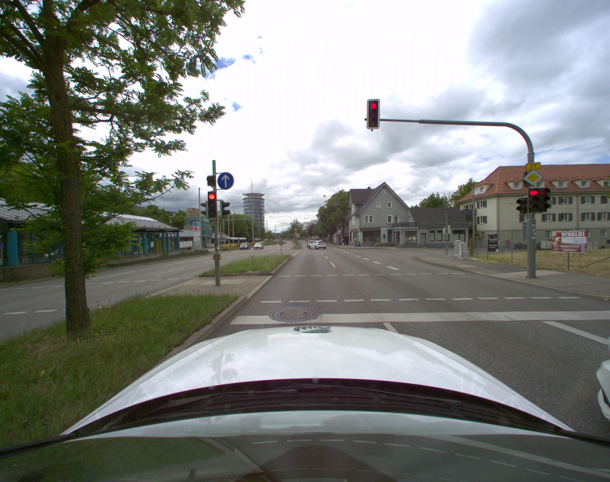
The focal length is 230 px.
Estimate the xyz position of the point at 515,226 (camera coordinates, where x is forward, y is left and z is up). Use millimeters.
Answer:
(39466, -35572, 2323)

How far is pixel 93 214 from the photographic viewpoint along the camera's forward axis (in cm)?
330

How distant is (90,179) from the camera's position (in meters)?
3.28

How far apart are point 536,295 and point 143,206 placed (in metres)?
9.27

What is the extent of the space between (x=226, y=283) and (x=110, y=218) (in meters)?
4.88

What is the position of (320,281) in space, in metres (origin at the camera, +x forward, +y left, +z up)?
(8.43, -0.42, -1.53)

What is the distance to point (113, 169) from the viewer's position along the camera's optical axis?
319 centimetres

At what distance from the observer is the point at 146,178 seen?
3.69m

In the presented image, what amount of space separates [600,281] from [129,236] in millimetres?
12577

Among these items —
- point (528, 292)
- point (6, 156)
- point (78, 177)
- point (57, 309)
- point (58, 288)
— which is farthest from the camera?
point (58, 288)

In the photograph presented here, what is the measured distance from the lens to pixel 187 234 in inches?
2204

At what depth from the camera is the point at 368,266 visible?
13040 mm

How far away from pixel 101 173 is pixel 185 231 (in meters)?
61.4

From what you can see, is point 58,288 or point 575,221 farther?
point 575,221

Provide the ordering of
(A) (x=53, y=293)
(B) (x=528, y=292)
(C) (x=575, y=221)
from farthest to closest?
(C) (x=575, y=221)
(A) (x=53, y=293)
(B) (x=528, y=292)

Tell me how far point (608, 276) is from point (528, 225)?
133 feet

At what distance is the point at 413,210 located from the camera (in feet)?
139

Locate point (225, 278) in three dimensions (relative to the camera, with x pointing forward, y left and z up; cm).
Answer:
(946, 348, -159)

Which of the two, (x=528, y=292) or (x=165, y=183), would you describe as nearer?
(x=165, y=183)

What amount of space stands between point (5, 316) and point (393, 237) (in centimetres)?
4474

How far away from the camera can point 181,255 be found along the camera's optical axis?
87.4ft

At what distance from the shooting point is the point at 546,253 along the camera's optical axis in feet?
49.1
